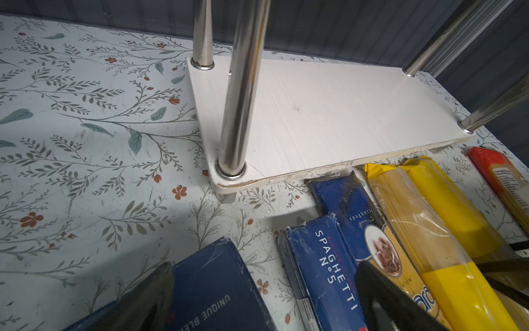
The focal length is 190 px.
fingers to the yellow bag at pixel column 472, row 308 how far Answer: 27.3 centimetres
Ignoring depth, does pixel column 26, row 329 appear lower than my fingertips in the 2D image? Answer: yes
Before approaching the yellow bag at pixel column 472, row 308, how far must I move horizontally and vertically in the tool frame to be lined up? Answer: 23.2 centimetres right and 13.5 centimetres down
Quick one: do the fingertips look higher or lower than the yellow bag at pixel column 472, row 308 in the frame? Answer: higher
